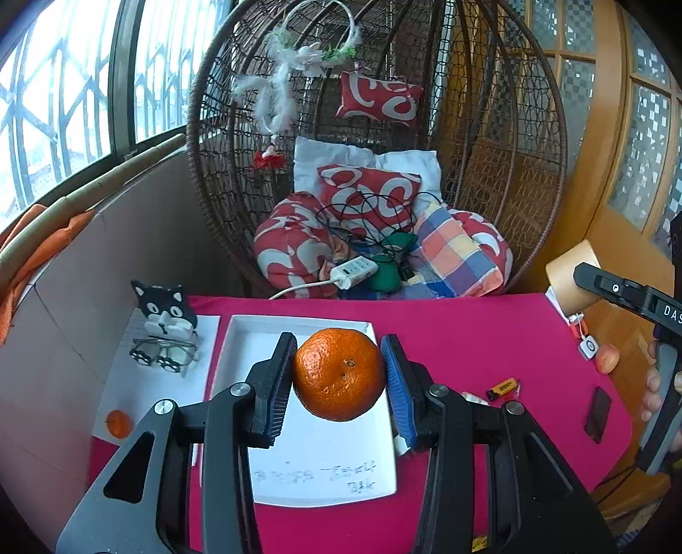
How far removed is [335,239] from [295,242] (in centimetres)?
19.6

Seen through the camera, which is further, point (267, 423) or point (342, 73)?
point (342, 73)

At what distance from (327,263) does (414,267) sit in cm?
30.1

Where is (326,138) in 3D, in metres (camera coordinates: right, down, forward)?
(-0.042, -0.550, 0.928)

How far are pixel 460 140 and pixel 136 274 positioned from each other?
1154mm

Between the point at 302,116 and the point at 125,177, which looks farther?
the point at 302,116

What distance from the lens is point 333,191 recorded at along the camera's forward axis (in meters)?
0.84

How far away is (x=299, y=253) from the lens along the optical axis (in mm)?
558

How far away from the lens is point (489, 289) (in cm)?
60.3

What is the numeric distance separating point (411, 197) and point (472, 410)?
3.063ft

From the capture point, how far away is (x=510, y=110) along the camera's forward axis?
2.140 ft

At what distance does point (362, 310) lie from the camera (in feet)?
1.80

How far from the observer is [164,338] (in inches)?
15.46

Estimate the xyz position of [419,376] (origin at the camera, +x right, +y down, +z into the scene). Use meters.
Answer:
(0.028, 0.034, 0.083)

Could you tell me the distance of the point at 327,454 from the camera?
1.034 feet

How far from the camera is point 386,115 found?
0.82 m

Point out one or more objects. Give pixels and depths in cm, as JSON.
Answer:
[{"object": "tabletop", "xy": [469, 323], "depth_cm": 55.0}]

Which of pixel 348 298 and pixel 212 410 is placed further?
pixel 348 298
